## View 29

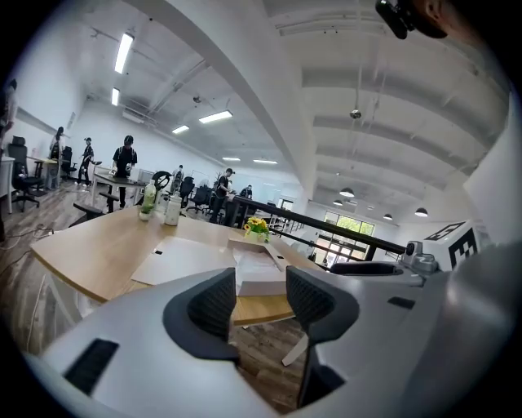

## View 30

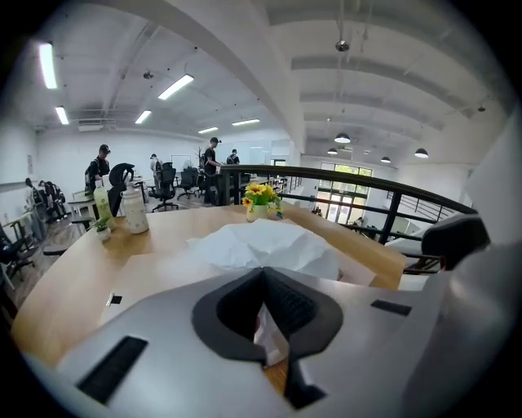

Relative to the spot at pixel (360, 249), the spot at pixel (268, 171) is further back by 0.6 metres.
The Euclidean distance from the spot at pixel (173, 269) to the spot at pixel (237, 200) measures 1.1 metres.
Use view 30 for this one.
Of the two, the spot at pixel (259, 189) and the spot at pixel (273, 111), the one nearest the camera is the spot at pixel (259, 189).
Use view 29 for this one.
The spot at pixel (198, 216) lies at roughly 3.7 metres from the camera.
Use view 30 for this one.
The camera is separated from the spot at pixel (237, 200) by 1.3 metres.
